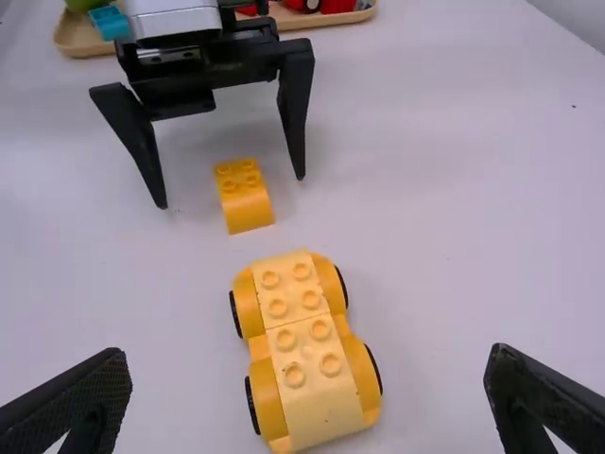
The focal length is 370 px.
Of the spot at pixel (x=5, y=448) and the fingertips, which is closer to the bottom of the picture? the spot at pixel (x=5, y=448)
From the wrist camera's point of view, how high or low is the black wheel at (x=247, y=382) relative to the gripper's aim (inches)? down: 2.5
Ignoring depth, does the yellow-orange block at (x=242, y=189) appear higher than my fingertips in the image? yes
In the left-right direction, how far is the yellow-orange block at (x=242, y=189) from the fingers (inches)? left: 1.7
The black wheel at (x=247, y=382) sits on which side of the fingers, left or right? left
